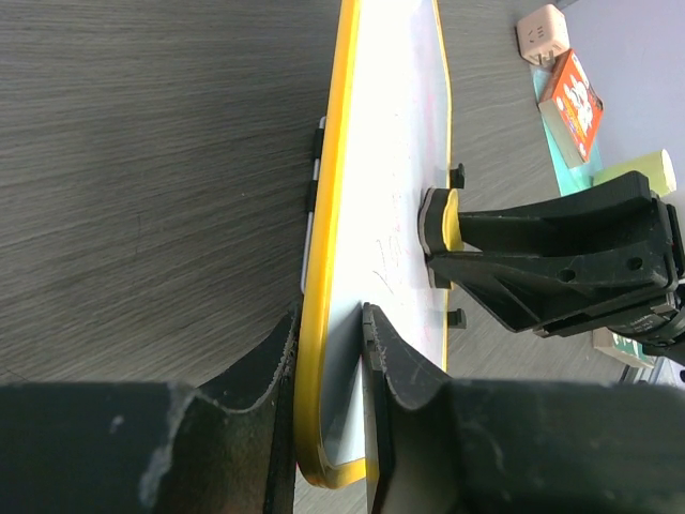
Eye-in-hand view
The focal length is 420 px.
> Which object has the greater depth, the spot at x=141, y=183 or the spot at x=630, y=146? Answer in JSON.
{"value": "spot at x=630, y=146"}
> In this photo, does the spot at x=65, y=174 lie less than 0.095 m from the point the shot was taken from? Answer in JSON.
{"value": false}
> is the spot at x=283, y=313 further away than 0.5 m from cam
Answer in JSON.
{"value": false}
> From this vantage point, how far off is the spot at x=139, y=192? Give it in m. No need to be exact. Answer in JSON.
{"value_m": 0.25}
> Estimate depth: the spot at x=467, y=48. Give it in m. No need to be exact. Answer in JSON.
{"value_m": 0.55}
